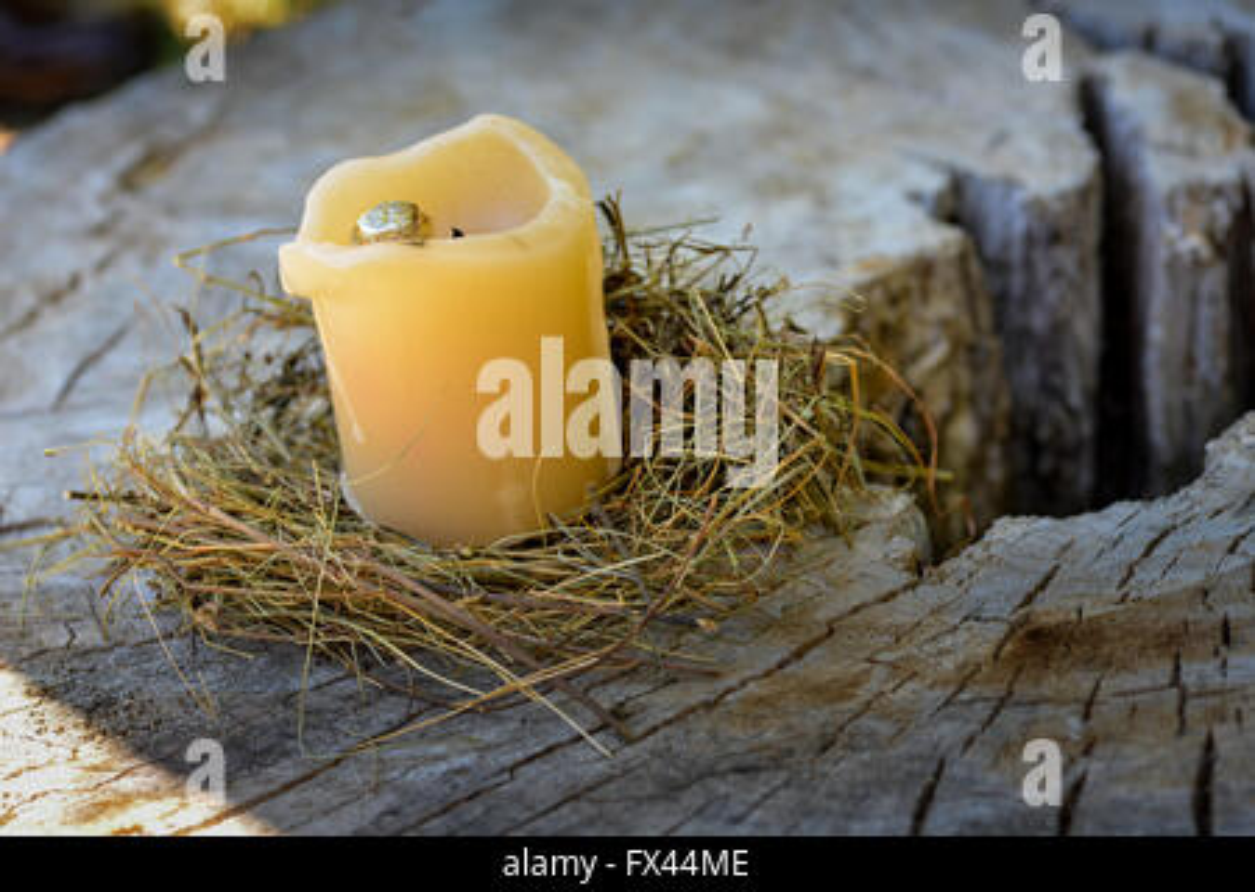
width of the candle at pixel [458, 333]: 65 millimeters
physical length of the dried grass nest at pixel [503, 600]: 202 millimeters
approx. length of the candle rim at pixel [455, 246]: 73 millimeters
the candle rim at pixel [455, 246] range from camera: 483 millimeters
